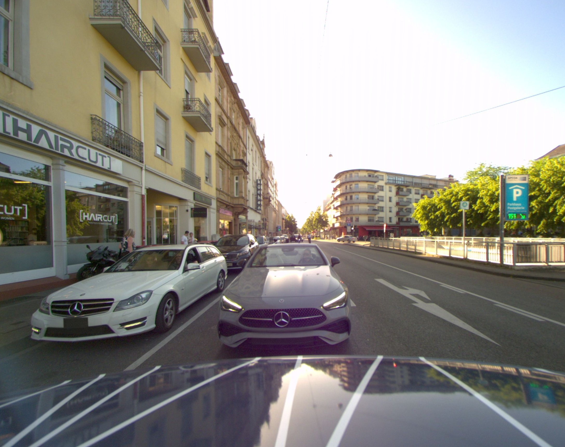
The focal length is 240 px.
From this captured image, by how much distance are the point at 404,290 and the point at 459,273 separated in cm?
511

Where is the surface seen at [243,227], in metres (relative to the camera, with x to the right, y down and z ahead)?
(-4.83, 0.55, 30.58)

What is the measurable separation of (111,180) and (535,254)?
16639 millimetres

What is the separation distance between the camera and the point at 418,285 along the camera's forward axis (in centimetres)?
727

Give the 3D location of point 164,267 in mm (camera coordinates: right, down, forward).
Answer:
(-3095, 1185, 6456)

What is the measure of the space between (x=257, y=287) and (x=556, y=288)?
9.36 metres

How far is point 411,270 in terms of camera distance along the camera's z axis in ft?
33.9

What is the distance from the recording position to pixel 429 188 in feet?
225

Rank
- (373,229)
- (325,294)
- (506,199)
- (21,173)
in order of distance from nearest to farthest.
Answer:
(325,294) → (21,173) → (506,199) → (373,229)

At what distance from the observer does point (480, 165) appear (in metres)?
40.4

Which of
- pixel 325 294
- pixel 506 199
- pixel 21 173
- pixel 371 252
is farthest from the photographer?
pixel 371 252

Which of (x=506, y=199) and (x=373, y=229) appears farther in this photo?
(x=373, y=229)

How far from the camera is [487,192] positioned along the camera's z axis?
22.8 metres

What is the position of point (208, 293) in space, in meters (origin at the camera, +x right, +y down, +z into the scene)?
(-1.80, 1.73, 5.90)

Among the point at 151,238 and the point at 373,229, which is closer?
the point at 151,238

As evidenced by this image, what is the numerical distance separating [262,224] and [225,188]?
57.5 feet

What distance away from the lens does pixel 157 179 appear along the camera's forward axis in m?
11.9

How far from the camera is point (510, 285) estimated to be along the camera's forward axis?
7.12m

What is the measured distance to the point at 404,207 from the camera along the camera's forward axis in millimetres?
65121

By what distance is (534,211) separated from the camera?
713 inches

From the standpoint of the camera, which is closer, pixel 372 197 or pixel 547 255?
pixel 547 255

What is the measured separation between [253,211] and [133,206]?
24991 millimetres

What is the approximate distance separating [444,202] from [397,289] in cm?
2858
